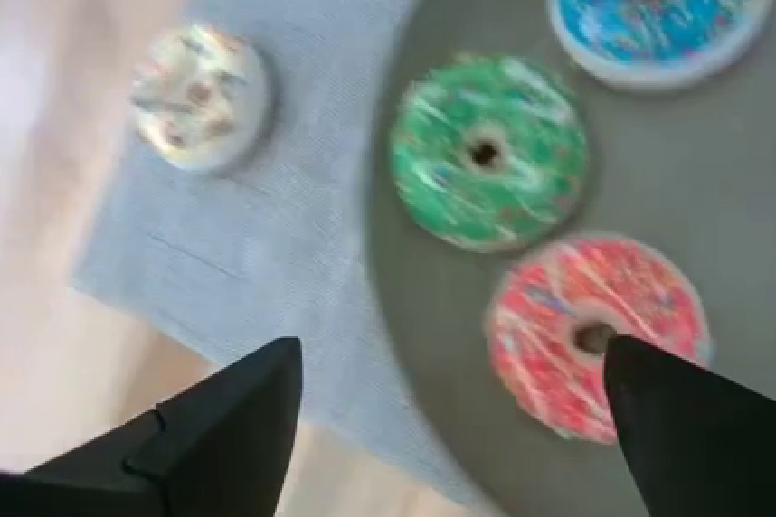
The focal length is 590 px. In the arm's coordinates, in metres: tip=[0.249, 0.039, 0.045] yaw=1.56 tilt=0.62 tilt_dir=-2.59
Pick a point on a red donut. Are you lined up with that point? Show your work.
Red donut: pixel (594, 288)
Going straight down, the gripper lands at: (499, 365)
Gap right in the picture ≈ 0.023 m
Gap up in the picture ≈ 0.018 m
Picture right, in the arm's axes = (cos(yaw), sin(yaw)) = (cos(1.56), sin(1.56)) = (0.011, 1.000)
Picture up, in the arm's axes = (-sin(yaw), cos(yaw)) = (-1.000, 0.011)
Move = gap right * picture right + gap up * picture up = 0.023 * (0.011, 1.000) + 0.018 * (-1.000, 0.011) = (-0.018, 0.023) m
New position = tip + move = (0.249, 0.039) + (-0.018, 0.023) = (0.231, 0.062) m
Length of the move = sqrt((-0.018)^2 + 0.023^2) = 0.029 m
Lined up (within 0.02 m)? 0.029 >= 0.02, so no
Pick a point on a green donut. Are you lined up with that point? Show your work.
Green donut: pixel (491, 152)
Going straight down, the gripper lands at: (499, 365)
Gap right in the picture ≈ 0.001 m
Gap up in the picture ≈ 0.052 m
Picture right, in the arm's axes = (cos(yaw), sin(yaw)) = (cos(1.56), sin(1.56)) = (0.011, 1.000)
Picture up, in the arm's axes = (-sin(yaw), cos(yaw)) = (-1.000, 0.011)
Move = gap right * picture right + gap up * picture up = 0.001 * (0.011, 1.000) + 0.052 * (-1.000, 0.011) = (-0.052, 0.002) m
New position = tip + move = (0.249, 0.039) + (-0.052, 0.002) = (0.197, 0.041) m
Length of the move = sqrt((-0.052)^2 + 0.002^2) = 0.052 m
Lined up (within 0.02 m)? 0.052 >= 0.02, so no
